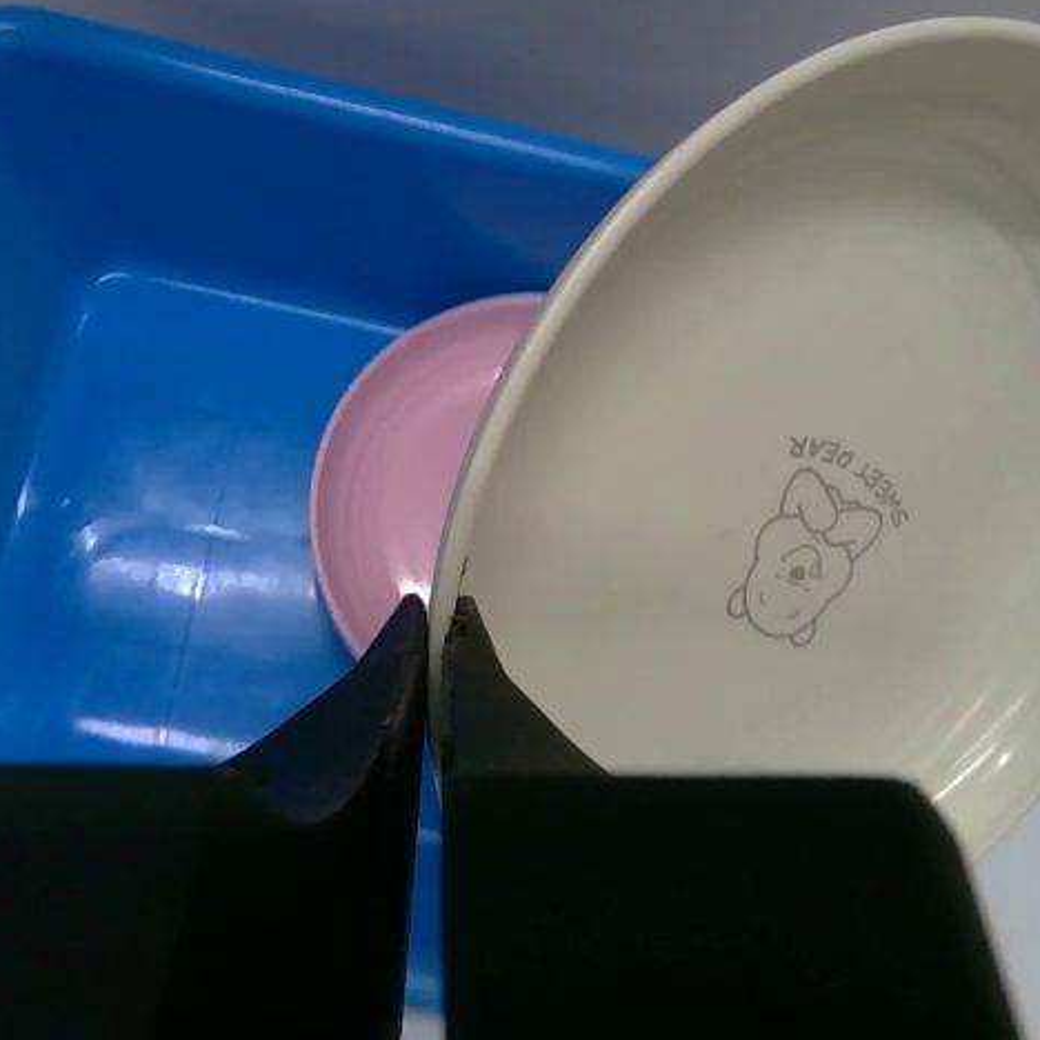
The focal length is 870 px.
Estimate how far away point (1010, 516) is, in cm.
20.6
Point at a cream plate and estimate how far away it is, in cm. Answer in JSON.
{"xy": [832, 418], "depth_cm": 17.8}
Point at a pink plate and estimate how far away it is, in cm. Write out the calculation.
Location: (398, 474)
Opposite edges: (333, 624), (456, 307)
Apparent size = sqrt((456 - 333)^2 + (624 - 307)^2) = 340 px
True size ≈ 15.0 cm
Depth = focal length * true size / apparent size = 870 * 15.0 / 340 = 38.4 cm
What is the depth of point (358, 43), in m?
0.370
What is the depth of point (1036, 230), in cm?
17.6
